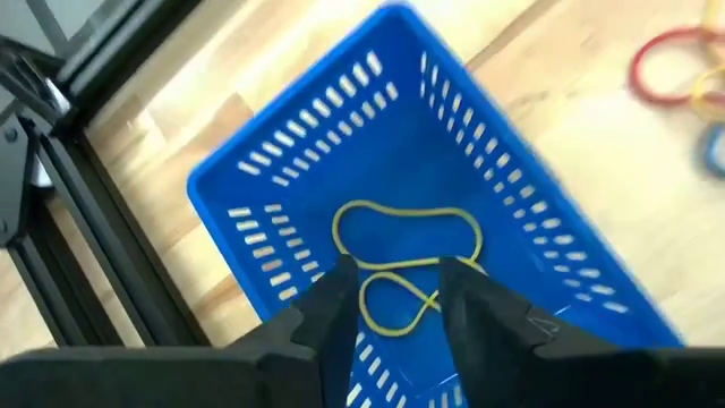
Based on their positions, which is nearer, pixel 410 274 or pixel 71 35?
pixel 410 274

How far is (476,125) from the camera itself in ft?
0.444

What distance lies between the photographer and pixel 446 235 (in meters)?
0.176

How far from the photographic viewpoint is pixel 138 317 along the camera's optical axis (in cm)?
20.0

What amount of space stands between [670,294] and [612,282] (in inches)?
2.67

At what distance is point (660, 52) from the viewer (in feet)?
0.520

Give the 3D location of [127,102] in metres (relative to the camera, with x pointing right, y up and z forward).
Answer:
(-0.150, 0.066, 0.230)

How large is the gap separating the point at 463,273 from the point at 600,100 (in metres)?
0.127

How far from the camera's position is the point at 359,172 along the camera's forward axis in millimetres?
187

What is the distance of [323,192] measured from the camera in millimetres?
192

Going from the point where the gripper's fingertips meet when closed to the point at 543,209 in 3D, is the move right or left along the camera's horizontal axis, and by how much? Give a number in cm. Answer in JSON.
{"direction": "right", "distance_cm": 5.2}

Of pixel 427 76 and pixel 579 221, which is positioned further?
pixel 427 76

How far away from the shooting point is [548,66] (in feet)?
0.556

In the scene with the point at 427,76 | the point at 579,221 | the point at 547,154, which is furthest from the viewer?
the point at 547,154

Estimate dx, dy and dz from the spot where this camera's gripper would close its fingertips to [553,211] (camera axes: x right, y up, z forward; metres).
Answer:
(0.052, 0.018, 0.011)

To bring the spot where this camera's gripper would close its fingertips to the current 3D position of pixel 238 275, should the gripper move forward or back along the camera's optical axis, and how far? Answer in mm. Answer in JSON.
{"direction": "forward", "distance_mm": 34}

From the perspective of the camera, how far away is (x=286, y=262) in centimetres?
16.9

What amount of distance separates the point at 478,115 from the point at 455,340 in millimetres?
77

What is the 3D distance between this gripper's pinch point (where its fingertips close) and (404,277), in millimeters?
74

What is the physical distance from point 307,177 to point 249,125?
53mm

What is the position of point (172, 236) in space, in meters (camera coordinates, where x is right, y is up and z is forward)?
(-0.116, -0.017, 0.220)

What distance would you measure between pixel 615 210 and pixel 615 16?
0.087m

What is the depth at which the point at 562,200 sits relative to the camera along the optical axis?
114mm

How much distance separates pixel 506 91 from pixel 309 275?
0.129 metres

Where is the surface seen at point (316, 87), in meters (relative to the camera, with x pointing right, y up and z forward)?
(-0.019, 0.047, 0.143)

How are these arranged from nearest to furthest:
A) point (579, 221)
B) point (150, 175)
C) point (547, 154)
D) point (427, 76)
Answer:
point (579, 221) → point (427, 76) → point (547, 154) → point (150, 175)

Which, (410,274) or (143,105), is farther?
(143,105)
